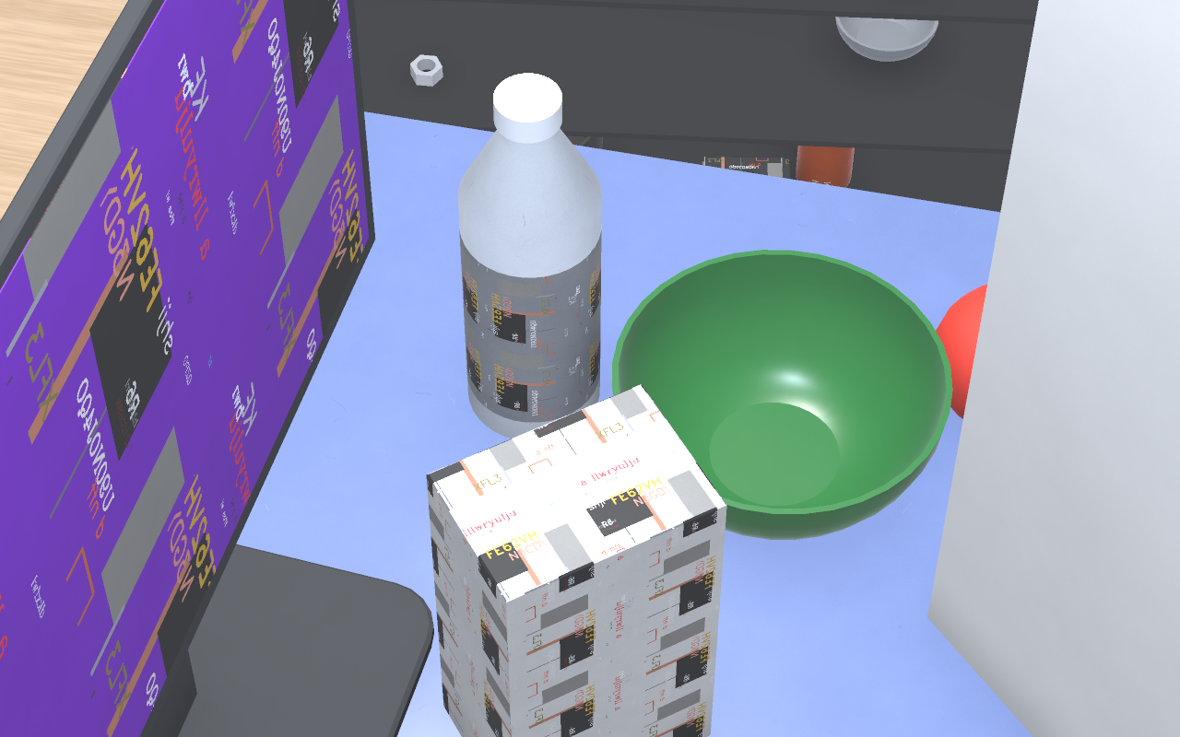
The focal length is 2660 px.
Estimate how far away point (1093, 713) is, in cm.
112.1
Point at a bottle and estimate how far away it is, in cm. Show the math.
Location: (530, 265)
Endpoints: (461, 255), (600, 255)
Apparent size = 600 − 461 = 139 px
Real size ≈ 6.3 cm
Depth = focal length × real size / apparent size = 2660 × 6.3 / 139 = 120.6 cm
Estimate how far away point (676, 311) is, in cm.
127.8
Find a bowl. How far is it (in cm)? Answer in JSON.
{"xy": [791, 386], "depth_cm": 129.8}
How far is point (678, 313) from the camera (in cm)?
127.9
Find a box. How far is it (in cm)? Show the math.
Location: (579, 579)
Endpoints: (432, 560), (722, 560)
Apparent size = 722 − 432 = 290 px
Real size ≈ 11.9 cm
Depth = focal length × real size / apparent size = 2660 × 11.9 / 290 = 109.2 cm
